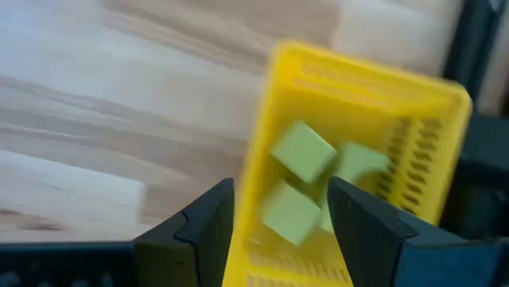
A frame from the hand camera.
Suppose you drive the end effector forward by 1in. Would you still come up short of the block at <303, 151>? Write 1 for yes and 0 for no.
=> 1
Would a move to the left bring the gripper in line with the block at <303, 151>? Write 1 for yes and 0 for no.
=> 0
